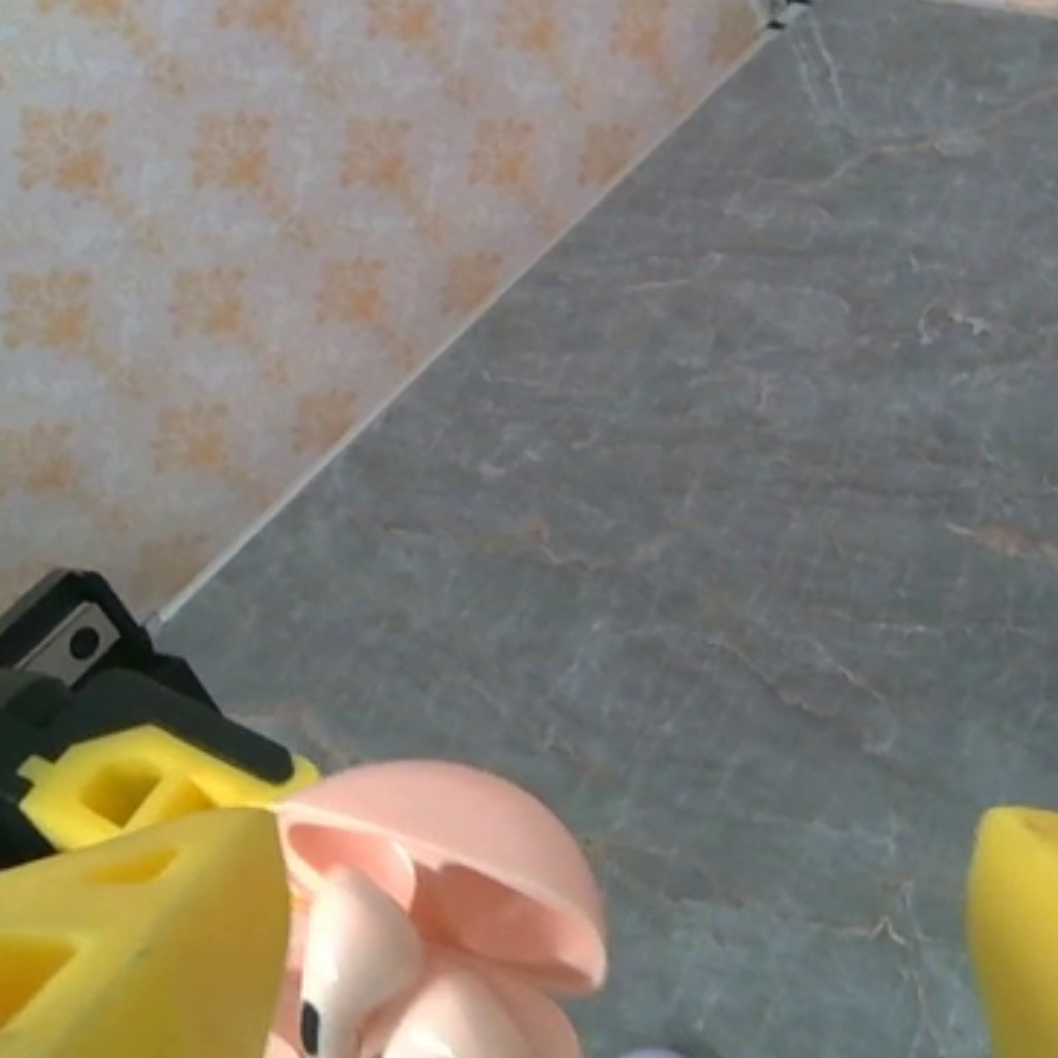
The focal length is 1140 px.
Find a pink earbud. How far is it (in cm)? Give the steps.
Pixel: (362, 957)
Opposite edges: (304, 968), (412, 981)
Size in the image = sqrt((412 - 304)^2 + (981 - 968)^2) = 109 px
Real size: about 1.2 cm
Distance from the camera = focal length * real size / size in the image = 1140 * 1.2 / 109 = 12.6 cm
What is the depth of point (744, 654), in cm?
49.6
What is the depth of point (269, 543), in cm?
69.3
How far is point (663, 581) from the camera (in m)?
0.540
